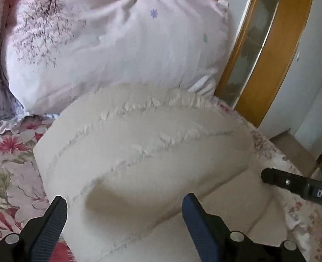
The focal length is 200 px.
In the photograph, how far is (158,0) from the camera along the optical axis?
1.073 feet

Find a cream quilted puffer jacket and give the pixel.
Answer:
[145,169]

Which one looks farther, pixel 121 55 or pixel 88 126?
pixel 121 55

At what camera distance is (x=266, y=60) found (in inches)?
58.79

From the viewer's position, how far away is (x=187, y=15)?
362 millimetres

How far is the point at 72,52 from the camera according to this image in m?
0.262

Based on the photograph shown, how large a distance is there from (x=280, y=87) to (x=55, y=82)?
1.771 meters

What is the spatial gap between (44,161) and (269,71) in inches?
70.99

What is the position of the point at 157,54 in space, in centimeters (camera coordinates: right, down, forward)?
(-0.2, -14.0, 34.6)

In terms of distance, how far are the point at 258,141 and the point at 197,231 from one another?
519 mm

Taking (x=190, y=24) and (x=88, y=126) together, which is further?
(x=190, y=24)

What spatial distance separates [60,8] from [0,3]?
10.0cm

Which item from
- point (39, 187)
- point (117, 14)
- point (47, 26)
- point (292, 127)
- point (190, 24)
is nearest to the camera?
point (39, 187)

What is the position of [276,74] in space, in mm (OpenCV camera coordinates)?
(1019, -495, 1461)

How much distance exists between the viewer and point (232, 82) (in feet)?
5.070

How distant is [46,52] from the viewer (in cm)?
24.1

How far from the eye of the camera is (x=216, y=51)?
443 millimetres

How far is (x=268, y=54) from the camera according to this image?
4.820ft
